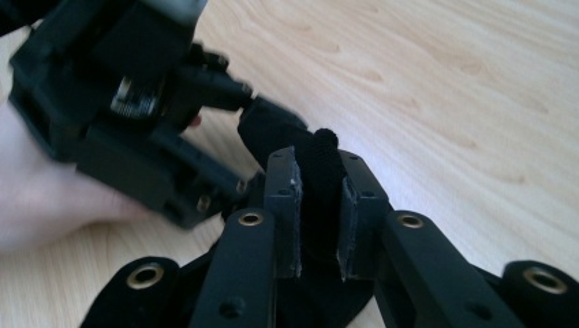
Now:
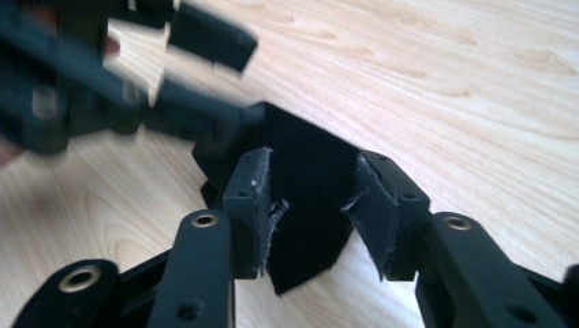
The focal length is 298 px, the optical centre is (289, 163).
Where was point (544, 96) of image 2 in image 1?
out of view
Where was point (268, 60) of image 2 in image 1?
[304, 100]
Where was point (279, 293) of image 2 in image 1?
out of view
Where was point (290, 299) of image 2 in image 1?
out of view
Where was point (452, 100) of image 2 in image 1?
[502, 186]
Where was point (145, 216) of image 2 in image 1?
hidden
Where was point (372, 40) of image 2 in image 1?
[422, 89]
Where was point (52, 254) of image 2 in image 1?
[71, 290]
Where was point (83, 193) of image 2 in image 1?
[106, 227]
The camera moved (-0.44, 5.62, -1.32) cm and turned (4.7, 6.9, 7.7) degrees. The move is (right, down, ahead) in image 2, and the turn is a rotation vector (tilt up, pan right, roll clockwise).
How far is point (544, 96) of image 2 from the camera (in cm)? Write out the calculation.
Same point in image 1: out of view, so can't triangulate
Estimated depth ~ 19.6 cm
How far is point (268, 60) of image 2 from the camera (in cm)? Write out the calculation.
Same point in image 1: (304, 100)
Lens distortion: small
Corrected for the turn = (304, 100) rotated by (-4.7, -6.9, -7.7) degrees = (261, 126)
Parallax in y = 126 - 60 = 66 px
Pixels from centre = 126 - 163 = -37 px
Depth = (focal length * move down - pixels from centre * move ahead) / parallax = (298 * 5.62 - (-37) * (-1.32)) / 66 = (1674.76 - 48.84) / 66 = 1625.92 / 66 = 24.6 cm
